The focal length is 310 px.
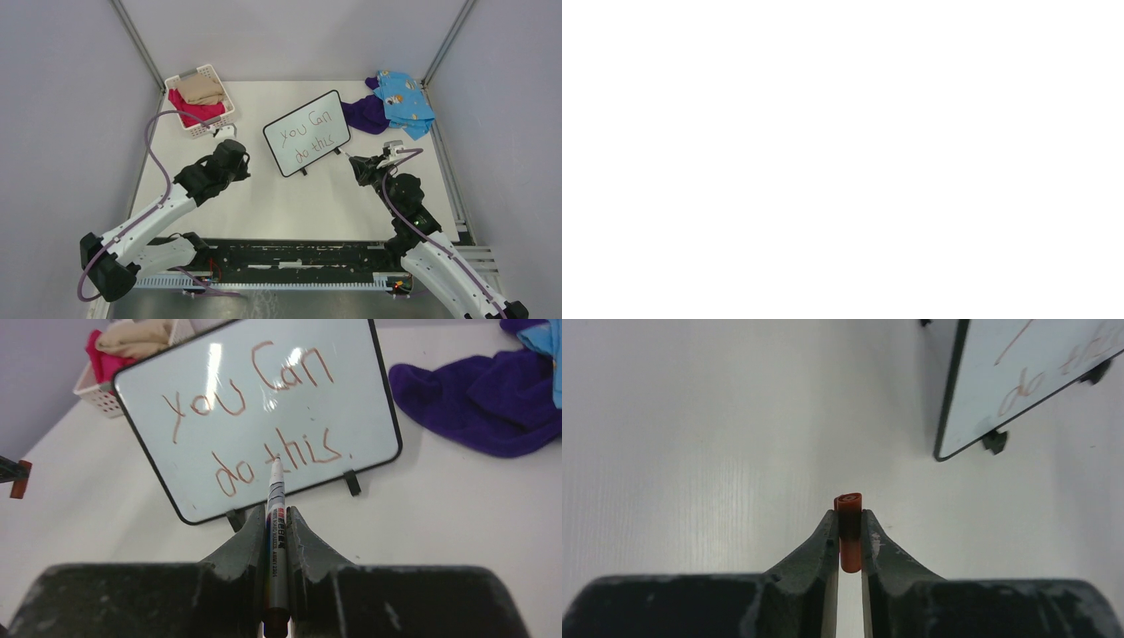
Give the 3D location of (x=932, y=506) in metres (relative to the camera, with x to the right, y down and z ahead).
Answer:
(0.094, 0.030, 0.327)

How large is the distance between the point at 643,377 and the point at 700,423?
59 mm

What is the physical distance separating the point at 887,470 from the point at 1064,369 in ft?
0.621

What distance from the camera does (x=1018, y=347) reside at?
212mm

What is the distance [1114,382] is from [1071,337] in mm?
190

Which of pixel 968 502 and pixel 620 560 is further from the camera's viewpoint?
pixel 968 502

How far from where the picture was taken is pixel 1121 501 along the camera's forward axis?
0.373m

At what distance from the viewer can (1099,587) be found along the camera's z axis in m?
0.374

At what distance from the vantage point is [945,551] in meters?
0.332

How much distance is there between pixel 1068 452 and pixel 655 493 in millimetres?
437

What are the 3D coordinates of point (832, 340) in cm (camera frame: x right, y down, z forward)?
(-1.0, -13.2, 30.0)

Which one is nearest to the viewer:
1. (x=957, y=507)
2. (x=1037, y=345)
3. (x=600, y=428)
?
(x=1037, y=345)

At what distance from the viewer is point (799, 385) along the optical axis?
29.7 centimetres

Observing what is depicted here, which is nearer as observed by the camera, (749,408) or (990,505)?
(749,408)

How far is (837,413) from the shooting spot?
304 mm

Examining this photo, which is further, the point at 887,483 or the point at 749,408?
the point at 887,483

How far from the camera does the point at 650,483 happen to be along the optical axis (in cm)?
27.8

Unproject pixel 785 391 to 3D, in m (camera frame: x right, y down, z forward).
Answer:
(-0.053, -0.081, 0.295)

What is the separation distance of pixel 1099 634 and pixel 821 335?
311 millimetres

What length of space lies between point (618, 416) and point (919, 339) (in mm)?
286

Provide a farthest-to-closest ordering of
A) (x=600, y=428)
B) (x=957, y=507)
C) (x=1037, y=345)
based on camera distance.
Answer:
(x=957, y=507), (x=600, y=428), (x=1037, y=345)

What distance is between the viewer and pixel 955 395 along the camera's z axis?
0.727ft

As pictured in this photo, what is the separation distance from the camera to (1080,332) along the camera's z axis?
24.0 centimetres
